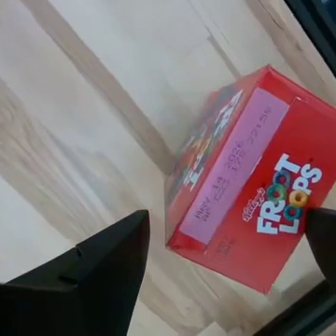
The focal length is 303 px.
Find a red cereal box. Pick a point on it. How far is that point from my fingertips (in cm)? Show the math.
Where the fingertips would meet: at (228, 223), depth ≈ 11.0 cm
Red cereal box: at (262, 187), depth ≈ 10.1 cm
Forward = object depth − fingertip depth = 10.1 − 11.0 = -0.9 cm
Right of the fingertips ≈ 1.1 cm
Down from the fingertips ≈ -1.4 cm
Distance = √(forward² + right² + down²) = √((-0.9)² + 1.1² + (-1.4)²) = 2.0 cm
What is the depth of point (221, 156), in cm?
9.8
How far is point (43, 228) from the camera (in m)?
0.217
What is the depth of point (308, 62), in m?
0.219
